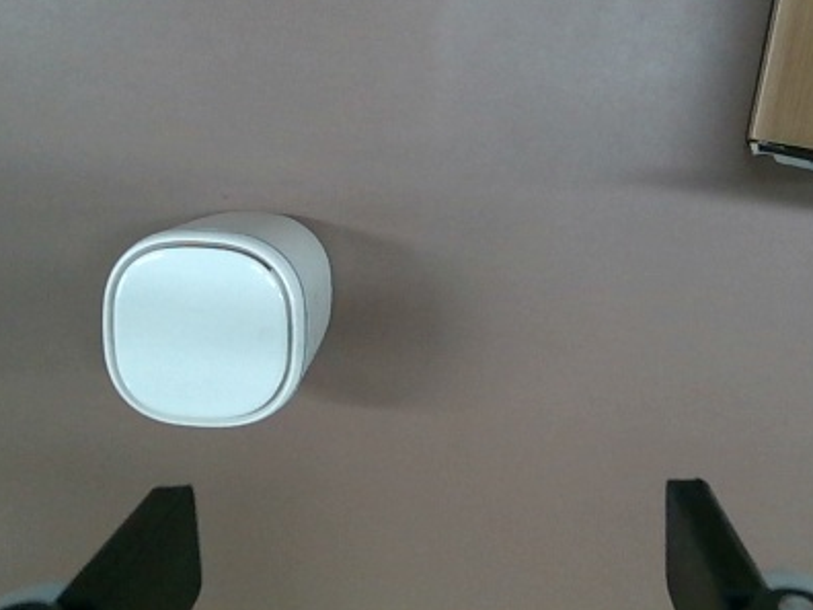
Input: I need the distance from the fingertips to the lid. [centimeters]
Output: 40.0
